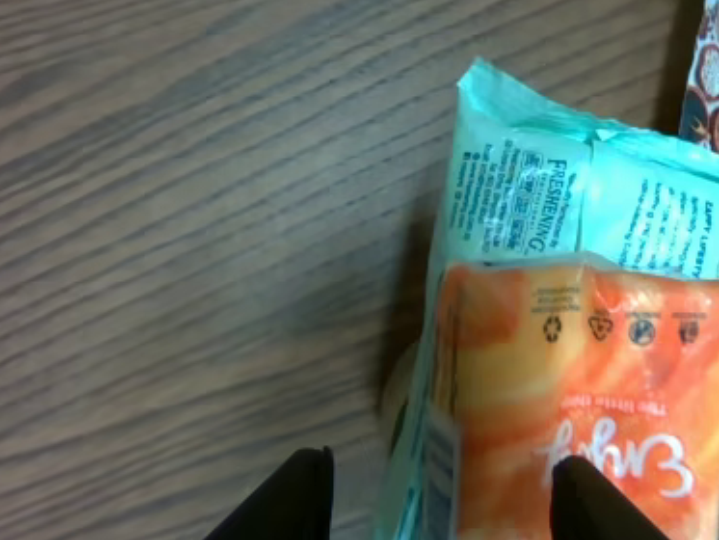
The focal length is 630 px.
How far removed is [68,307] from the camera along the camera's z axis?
0.777ft

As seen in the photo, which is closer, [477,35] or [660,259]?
[660,259]

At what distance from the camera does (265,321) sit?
0.779ft

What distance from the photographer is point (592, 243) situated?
0.407ft

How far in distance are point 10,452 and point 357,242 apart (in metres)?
0.140

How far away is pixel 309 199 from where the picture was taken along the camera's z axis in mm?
238

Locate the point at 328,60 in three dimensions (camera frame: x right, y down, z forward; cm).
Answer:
(-1.1, -7.9, 23.9)

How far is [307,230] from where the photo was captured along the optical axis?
0.238m

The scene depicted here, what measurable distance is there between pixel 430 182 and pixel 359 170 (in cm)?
2.7

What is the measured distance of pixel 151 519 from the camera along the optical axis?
0.236 metres

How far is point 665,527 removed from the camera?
0.107 metres

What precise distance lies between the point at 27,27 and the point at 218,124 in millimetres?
74

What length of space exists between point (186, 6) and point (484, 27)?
0.113m

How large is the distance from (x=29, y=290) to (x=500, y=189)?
7.12 inches

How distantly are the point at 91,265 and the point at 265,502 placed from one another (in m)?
0.182

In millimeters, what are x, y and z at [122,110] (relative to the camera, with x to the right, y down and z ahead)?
(-84, -58, 238)

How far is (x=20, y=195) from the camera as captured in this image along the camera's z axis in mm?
237

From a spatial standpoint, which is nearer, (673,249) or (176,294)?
(673,249)

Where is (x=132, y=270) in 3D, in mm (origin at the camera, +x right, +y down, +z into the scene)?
(-80, 0, 237)

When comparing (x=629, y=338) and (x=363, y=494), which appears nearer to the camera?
(x=629, y=338)

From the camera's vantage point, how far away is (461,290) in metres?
0.110
